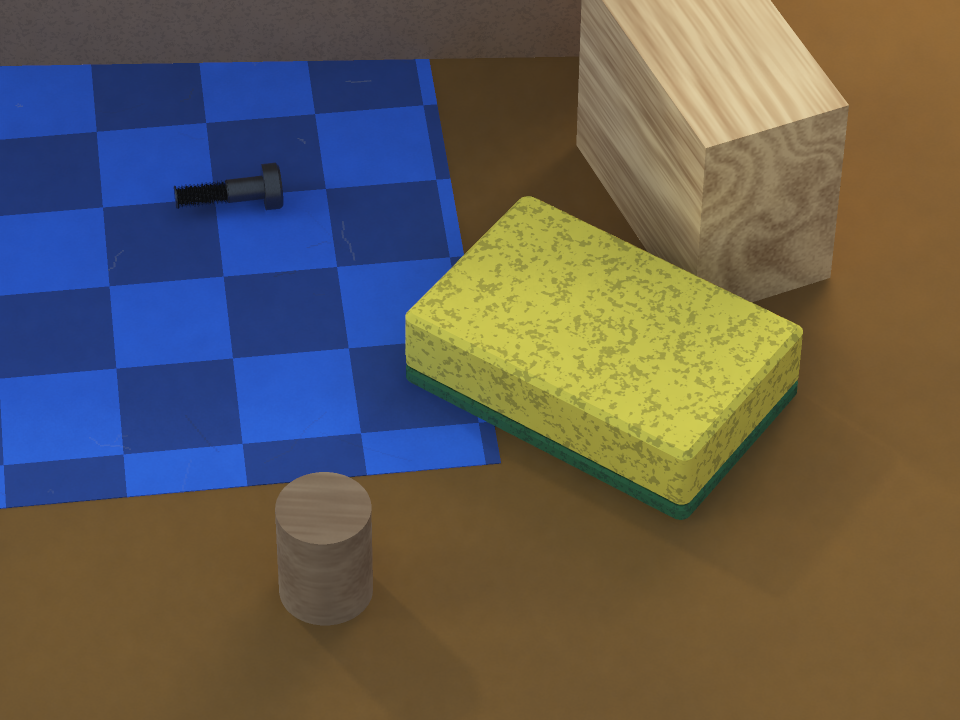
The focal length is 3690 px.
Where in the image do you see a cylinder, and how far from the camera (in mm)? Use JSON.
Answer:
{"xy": [324, 548], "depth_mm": 1060}

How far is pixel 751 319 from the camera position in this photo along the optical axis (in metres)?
1.131

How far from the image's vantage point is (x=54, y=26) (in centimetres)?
124.1

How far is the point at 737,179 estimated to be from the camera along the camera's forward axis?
1135 mm

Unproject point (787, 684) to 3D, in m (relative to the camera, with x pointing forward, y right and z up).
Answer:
(1.071, 0.089, -0.094)

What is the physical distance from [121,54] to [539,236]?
0.182 metres

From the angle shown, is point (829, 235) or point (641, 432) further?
point (829, 235)

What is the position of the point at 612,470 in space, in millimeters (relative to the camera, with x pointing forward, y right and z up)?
(1117, 40, -33)

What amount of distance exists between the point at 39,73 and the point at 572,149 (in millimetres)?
184

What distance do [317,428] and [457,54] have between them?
0.580 ft

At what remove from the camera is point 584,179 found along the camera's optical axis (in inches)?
47.93

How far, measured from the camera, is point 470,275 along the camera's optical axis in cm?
114.3

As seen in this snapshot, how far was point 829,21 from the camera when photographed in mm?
1273

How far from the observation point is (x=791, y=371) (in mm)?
1136

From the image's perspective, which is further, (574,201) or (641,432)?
(574,201)

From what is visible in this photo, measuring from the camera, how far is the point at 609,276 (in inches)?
45.03

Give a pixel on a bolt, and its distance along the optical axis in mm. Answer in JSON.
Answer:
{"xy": [236, 190], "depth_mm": 1197}

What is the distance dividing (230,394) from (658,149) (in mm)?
154

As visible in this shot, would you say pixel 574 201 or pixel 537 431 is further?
pixel 574 201
